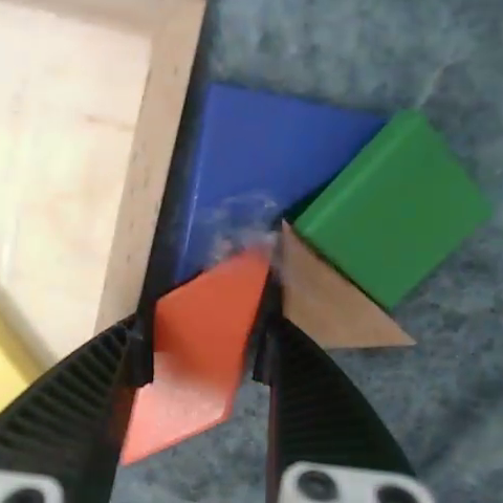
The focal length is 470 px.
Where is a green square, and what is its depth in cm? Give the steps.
Position in the image: (391, 210)
Endpoints: (338, 269), (452, 155)
Span in the image = sqrt((452 - 338)^2 + (269 - 155)^2) = 161 px
Actual span: about 3.6 cm
Depth = focal length * actual span / span in the image = 470 * 3.6 / 161 = 10.5 cm
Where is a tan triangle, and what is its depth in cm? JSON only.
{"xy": [333, 308], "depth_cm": 11.9}
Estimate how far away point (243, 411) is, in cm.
13.3
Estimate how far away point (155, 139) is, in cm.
11.0
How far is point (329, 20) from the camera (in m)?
0.111
